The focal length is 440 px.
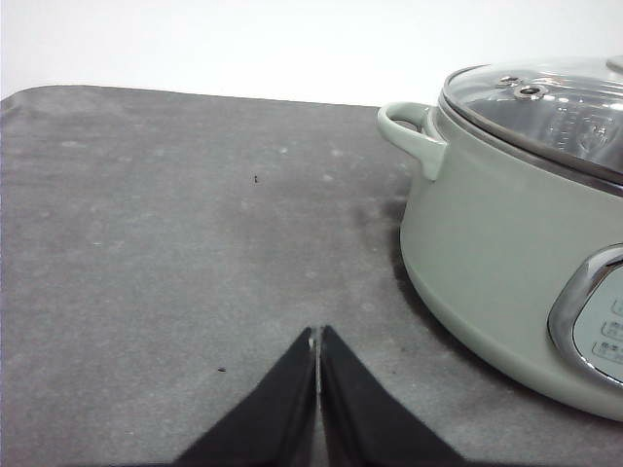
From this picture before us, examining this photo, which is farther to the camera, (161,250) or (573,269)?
(161,250)

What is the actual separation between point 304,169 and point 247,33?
0.296 meters

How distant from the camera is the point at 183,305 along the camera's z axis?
0.298 meters

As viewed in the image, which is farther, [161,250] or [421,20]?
[421,20]

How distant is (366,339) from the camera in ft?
0.943

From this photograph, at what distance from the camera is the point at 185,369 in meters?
0.255

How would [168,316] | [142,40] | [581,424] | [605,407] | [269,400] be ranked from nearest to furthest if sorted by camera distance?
[269,400]
[605,407]
[581,424]
[168,316]
[142,40]

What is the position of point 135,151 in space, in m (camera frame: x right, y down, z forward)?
(-0.211, -0.091, 0.498)

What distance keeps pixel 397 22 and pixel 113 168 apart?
0.472m

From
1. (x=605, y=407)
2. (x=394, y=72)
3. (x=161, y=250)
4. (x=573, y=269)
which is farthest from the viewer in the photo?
(x=394, y=72)

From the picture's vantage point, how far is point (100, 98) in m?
0.639

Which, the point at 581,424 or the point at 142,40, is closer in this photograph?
the point at 581,424

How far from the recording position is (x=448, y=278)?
0.845 ft

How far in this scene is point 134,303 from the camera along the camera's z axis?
29.7cm

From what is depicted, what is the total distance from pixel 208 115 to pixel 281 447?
1.982ft

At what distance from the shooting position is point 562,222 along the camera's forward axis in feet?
0.646

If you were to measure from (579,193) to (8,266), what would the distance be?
359 millimetres

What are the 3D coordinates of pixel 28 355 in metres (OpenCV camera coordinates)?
(-0.169, 0.070, 0.253)

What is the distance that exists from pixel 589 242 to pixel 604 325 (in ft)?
0.124

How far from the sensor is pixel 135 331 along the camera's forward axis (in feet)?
0.905

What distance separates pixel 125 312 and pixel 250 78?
19.96 inches

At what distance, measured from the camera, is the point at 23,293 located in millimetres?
294

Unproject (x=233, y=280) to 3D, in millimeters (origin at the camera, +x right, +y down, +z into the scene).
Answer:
(-67, 35, 325)
